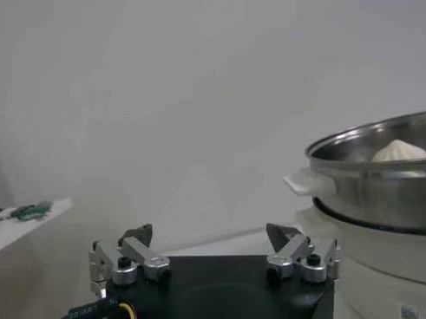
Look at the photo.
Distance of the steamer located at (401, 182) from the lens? Approximately 10.7 in.
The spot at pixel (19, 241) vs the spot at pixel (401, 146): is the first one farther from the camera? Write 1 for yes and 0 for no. 1
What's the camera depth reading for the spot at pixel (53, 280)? Approximately 29.5 in.
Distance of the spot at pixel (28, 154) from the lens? Approximately 27.8 in.
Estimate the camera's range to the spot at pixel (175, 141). Approximately 27.1 in.
